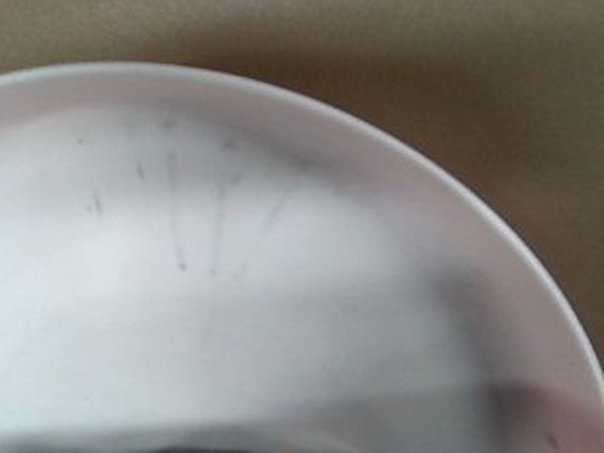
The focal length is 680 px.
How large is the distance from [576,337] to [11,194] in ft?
0.361

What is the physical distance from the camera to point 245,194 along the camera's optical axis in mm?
130

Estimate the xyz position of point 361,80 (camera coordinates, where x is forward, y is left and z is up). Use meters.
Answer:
(0.128, -0.011, 0.027)

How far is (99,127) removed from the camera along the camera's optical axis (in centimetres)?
12.6

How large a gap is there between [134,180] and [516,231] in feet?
0.245

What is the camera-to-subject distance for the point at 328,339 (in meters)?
0.139

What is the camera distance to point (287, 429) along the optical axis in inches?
5.77

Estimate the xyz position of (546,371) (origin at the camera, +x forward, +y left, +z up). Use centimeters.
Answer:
(13.0, -4.7, -2.8)

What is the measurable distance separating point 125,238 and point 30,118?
29 millimetres

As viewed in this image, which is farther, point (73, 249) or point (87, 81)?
point (73, 249)

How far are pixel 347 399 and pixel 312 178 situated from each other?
0.161 feet

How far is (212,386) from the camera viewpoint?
145 mm

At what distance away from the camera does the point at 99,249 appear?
0.136m

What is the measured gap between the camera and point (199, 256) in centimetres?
13.6

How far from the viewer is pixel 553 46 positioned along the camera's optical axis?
12.4cm

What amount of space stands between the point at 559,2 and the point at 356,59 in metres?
0.036

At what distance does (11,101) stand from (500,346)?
101mm

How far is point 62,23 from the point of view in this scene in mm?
128

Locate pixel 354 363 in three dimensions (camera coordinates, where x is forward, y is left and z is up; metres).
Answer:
(0.141, -0.011, -0.029)

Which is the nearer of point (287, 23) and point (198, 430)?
point (287, 23)
